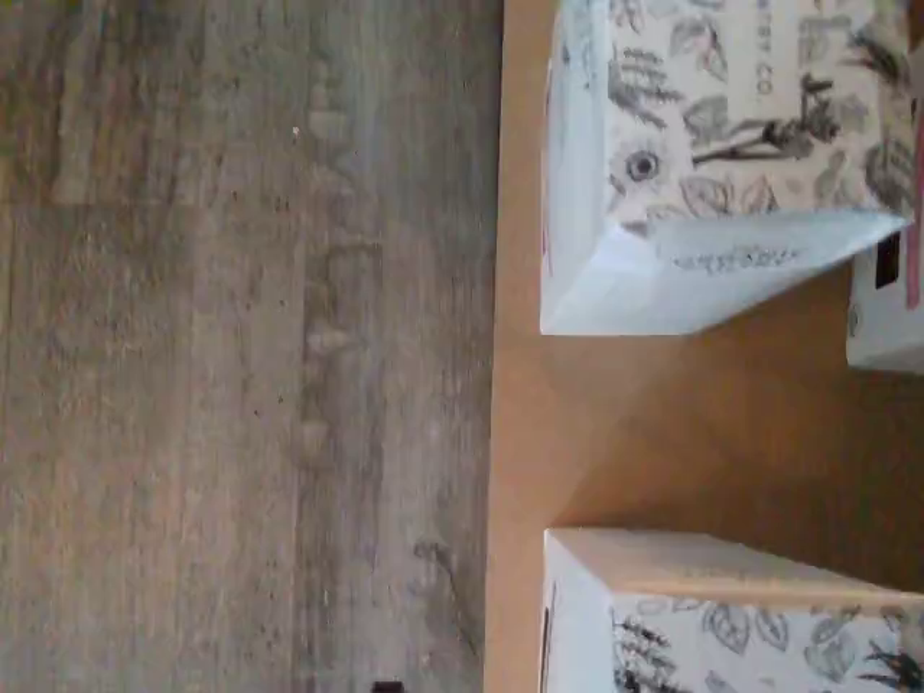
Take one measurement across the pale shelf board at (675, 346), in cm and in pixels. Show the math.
True span: about 14.4 cm
Endpoints: (494, 346), (843, 346)
Apparent span = 843 - 494 = 349 px
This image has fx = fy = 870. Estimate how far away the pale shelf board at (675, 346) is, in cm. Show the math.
Distance from the camera = focal length * true span / apparent span = 870 * 14.4 / 349 = 35.9 cm
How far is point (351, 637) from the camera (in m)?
0.420
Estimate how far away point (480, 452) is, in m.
0.430
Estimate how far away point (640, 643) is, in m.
0.169
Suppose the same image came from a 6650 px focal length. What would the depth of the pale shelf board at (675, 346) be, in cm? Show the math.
Distance from the camera = focal length * true span / apparent span = 6650 * 14.4 / 349 = 274.4 cm
